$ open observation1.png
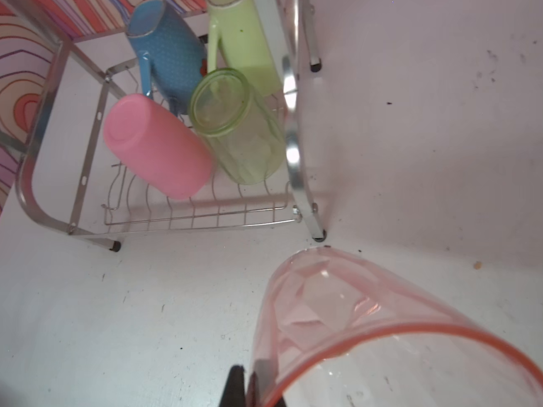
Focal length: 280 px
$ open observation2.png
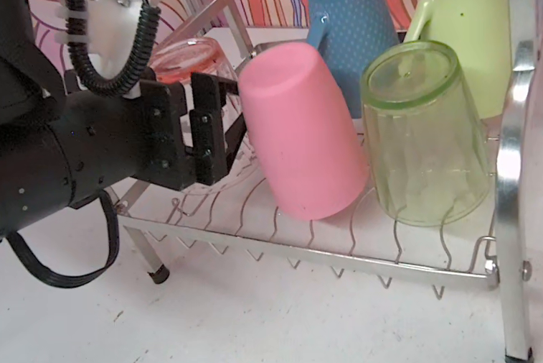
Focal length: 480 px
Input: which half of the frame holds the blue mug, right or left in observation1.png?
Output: left
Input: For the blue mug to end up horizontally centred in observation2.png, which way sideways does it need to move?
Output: left
